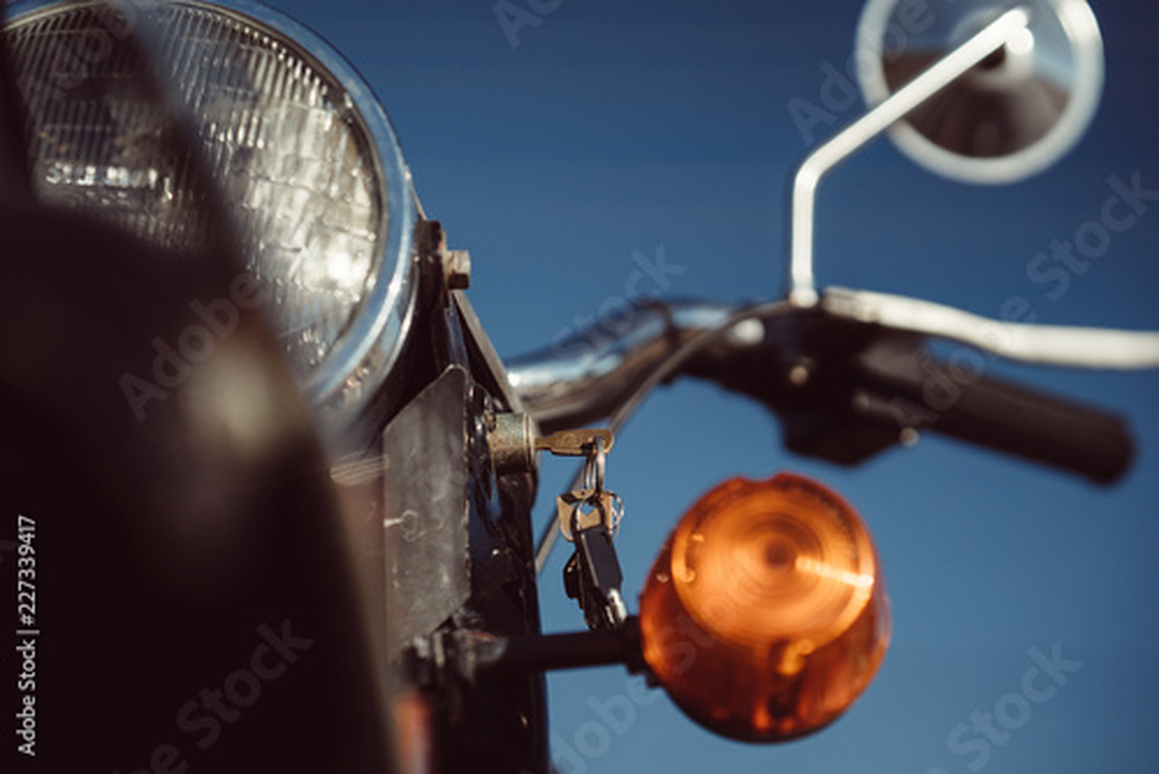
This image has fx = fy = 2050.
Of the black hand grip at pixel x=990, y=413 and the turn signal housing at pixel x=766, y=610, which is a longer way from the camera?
the black hand grip

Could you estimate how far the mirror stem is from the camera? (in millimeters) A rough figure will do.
roughly 787 mm

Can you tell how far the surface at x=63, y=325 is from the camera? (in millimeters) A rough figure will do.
roughly 488 mm

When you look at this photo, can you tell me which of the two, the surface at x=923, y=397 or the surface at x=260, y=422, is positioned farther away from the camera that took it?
the surface at x=923, y=397

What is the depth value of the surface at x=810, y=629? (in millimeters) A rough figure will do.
roughly 578 mm

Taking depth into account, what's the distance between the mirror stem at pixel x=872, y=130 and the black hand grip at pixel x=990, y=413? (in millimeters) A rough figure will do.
roughly 128 mm

